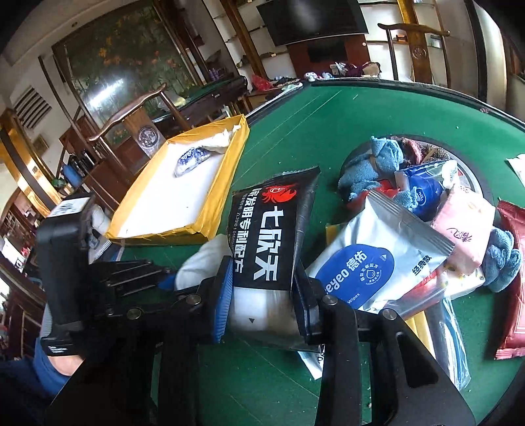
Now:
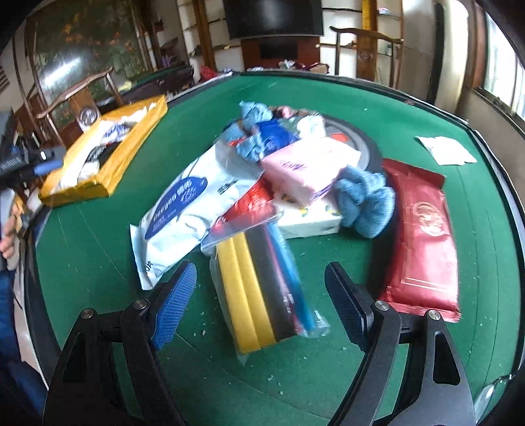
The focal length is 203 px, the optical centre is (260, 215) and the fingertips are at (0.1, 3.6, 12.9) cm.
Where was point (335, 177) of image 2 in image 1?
[487, 243]
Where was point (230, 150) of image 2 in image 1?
[397, 210]
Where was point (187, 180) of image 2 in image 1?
[357, 250]
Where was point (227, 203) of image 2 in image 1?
[417, 281]
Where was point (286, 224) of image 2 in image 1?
[449, 294]
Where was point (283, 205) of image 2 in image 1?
[446, 273]
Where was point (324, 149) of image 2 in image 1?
[475, 208]
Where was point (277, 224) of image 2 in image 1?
[445, 296]
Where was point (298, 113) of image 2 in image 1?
[428, 151]
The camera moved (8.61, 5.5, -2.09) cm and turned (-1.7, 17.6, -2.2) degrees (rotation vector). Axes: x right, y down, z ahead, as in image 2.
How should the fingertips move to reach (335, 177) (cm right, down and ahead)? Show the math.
In image 1: (487, 243)
Lens distortion: too large to triangulate
Estimated depth ≈ 15.1 cm
Right of the camera ≈ 6.0 cm
Down from the camera ≈ -3.0 cm
From the fingertips = (right, down, depth) - fingertips = (6.0, -3.0, 15.1) - (0.1, 3.6, 12.9) = (5.9, -6.6, 2.2) cm
If I closed now, would that point be between the fingertips? no
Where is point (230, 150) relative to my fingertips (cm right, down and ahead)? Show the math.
In image 1: (397, 210)
Lens distortion: too large to triangulate
Estimated depth ≈ 17.0 cm
Right of the camera ≈ -2.6 cm
Down from the camera ≈ -5.7 cm
From the fingertips = (right, down, depth) - fingertips = (-2.6, -5.7, 17.0) - (0.1, 3.6, 12.9) = (-2.7, -9.3, 4.1) cm
If I closed now, would that point be between the fingertips? no
